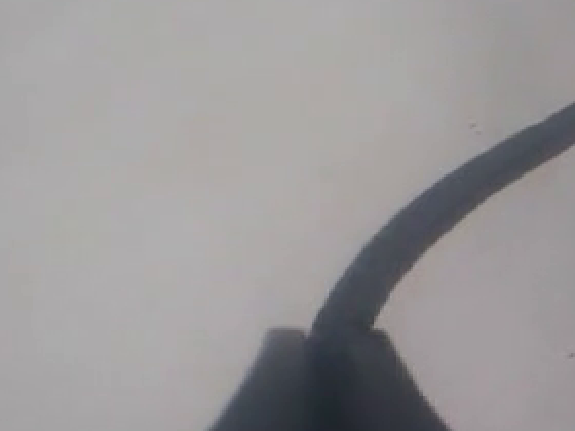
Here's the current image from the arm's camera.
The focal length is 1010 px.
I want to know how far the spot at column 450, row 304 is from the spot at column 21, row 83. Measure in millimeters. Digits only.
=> 225
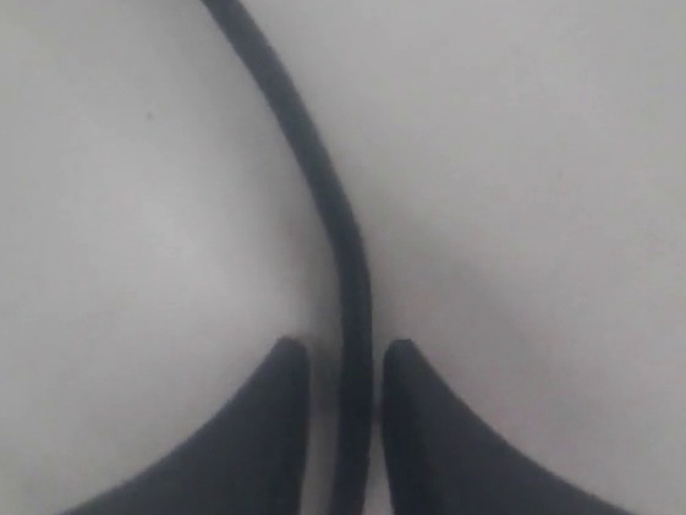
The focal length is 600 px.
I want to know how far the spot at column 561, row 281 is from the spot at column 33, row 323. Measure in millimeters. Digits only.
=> 111
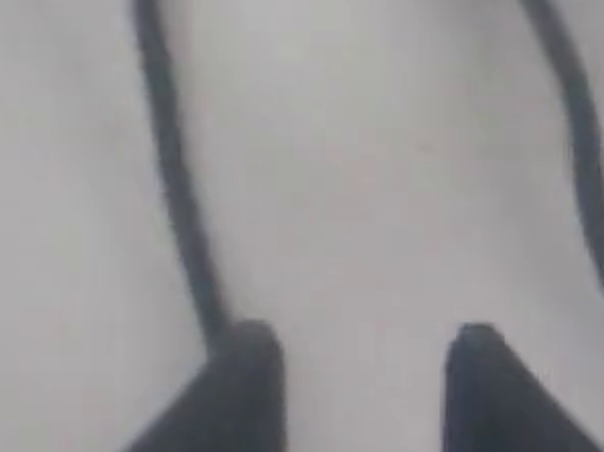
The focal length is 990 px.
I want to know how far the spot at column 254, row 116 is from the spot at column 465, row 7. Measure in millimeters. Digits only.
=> 52
